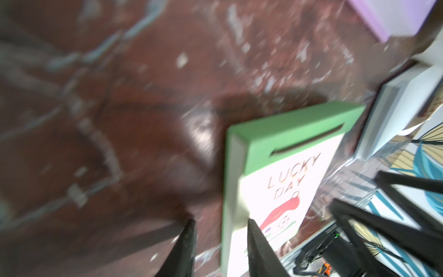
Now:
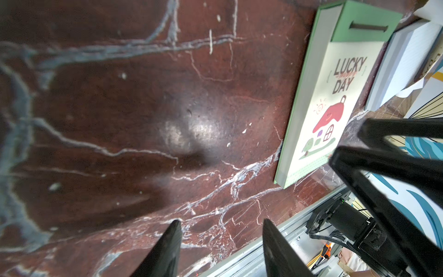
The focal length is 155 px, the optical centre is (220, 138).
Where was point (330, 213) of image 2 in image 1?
[322, 248]
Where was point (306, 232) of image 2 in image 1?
[295, 269]
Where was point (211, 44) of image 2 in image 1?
[82, 196]
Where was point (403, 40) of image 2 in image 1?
[396, 92]
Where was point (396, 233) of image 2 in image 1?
moved
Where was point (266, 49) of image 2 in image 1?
[182, 166]
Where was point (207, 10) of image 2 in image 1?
[53, 172]
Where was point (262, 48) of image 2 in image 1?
[175, 167]
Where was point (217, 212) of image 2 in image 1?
out of view
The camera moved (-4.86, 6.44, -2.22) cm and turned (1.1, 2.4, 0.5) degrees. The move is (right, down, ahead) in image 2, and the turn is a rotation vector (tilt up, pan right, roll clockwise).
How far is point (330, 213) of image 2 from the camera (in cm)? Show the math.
Same point in image 1: (322, 248)
Lens distortion: small, but non-square pixels can throw off triangulation
Depth ≈ 37.0 cm
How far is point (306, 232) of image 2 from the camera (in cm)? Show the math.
Same point in image 1: (295, 269)
Lens distortion: small, but non-square pixels can throw off triangulation
Depth ≈ 34.5 cm
